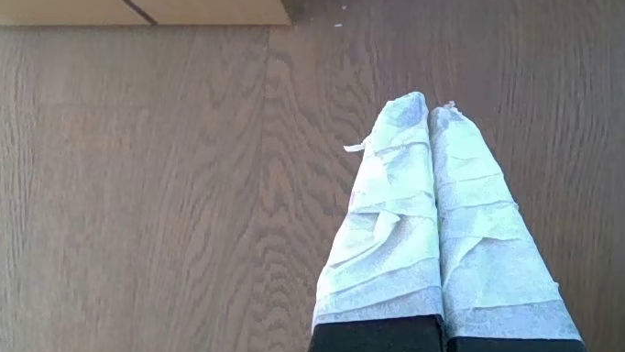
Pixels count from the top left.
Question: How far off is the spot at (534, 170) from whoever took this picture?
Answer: It's 65.3 cm away.

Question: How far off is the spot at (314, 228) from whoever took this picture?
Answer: It's 66.8 cm away.

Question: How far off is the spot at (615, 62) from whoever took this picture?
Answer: It's 65.4 cm away.

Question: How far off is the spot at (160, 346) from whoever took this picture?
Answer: It's 66.9 cm away.

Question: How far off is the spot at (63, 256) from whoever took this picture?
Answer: It's 69.0 cm away.

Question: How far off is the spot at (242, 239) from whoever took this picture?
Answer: It's 67.3 cm away.

